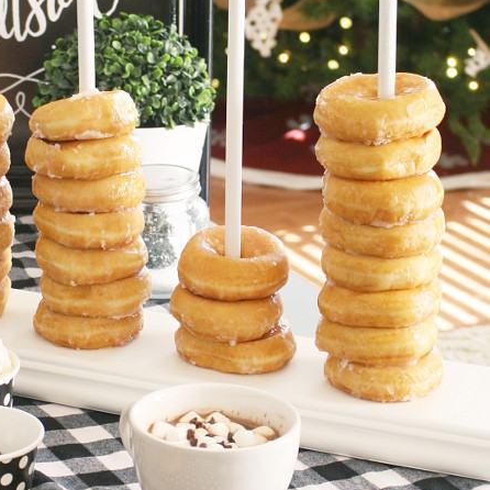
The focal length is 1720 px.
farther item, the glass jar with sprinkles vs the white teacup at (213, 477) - The glass jar with sprinkles.
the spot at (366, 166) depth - 1120 mm.
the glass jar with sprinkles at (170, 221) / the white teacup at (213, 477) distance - 454 mm.
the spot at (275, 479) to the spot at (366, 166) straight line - 221 mm.
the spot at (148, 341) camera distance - 1260 mm.
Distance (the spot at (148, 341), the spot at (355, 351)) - 174 mm.
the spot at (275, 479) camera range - 1026 mm.
